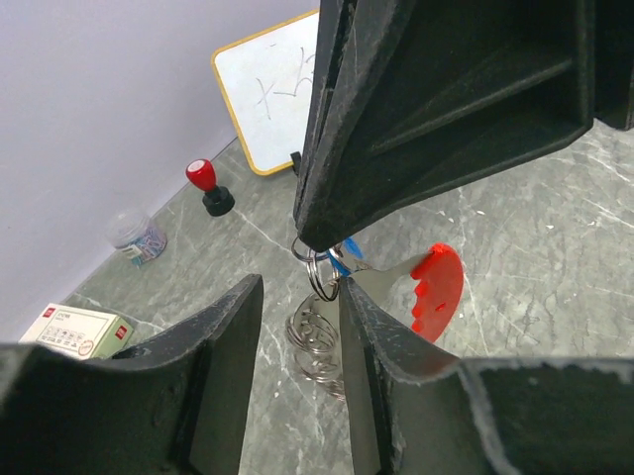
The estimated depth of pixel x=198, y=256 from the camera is 19.7 inches.
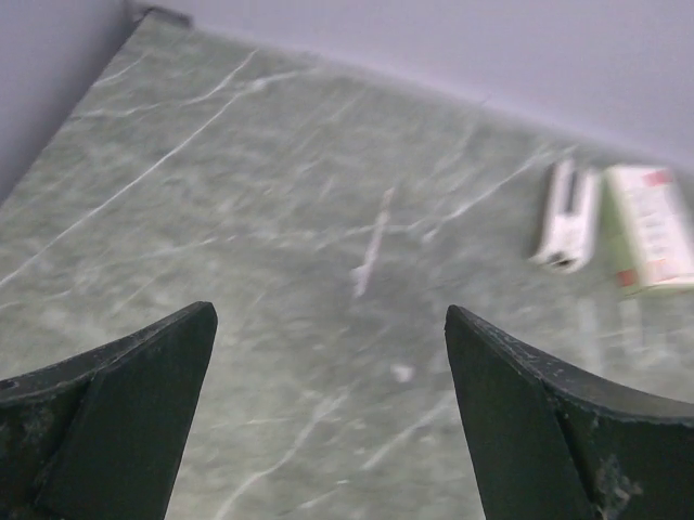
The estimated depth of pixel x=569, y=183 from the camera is 14.5 inches.
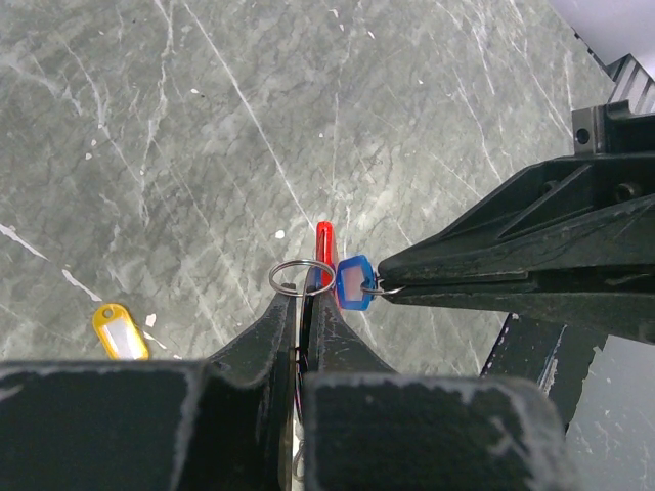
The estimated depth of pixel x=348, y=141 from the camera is 14.1 inches.
